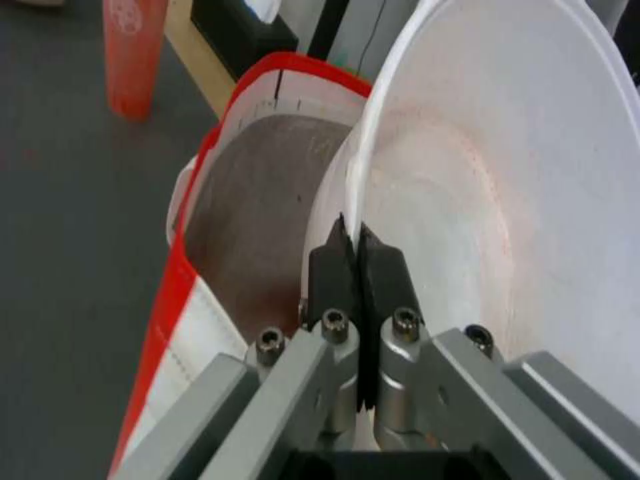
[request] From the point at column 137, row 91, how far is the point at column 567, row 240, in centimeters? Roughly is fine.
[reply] 53
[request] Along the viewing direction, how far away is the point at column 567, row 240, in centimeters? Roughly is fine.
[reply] 22
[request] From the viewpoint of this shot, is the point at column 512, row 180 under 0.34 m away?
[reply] Yep
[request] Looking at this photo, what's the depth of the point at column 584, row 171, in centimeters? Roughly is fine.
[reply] 21
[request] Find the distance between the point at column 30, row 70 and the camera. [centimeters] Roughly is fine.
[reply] 47
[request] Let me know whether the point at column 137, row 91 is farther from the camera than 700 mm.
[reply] Nope
